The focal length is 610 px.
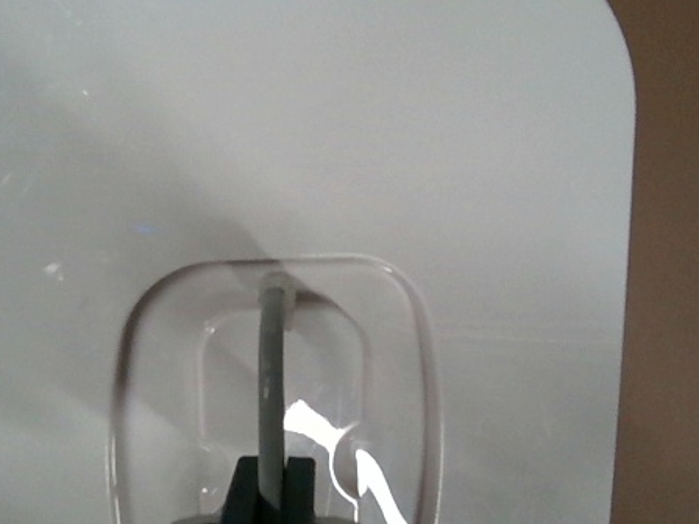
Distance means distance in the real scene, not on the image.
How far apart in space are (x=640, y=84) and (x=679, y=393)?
0.27m

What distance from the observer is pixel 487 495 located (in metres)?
0.20

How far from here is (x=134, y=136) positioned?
16.2cm

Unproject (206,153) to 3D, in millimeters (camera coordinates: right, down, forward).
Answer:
(-40, -30, 166)

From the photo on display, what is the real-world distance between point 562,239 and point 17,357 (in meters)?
0.17

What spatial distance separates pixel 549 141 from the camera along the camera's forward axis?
0.19 metres

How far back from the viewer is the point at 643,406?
539 mm

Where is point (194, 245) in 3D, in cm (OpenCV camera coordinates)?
(-4.4, -0.5, 16.9)

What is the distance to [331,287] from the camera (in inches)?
7.14

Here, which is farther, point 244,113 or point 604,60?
point 604,60

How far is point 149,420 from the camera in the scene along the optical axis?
0.17 meters

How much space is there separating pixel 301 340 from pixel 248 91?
0.07 m

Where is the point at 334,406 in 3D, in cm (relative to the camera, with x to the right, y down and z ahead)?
(-0.5, 4.5, 18.6)

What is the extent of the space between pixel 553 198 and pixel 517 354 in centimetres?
5.0

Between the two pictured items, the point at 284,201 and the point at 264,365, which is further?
the point at 284,201

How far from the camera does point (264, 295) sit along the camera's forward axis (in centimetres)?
17.2

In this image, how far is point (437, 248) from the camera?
0.18 meters

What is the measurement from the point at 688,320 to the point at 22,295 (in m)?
0.52

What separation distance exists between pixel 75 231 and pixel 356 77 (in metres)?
0.09

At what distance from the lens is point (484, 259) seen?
0.19 meters
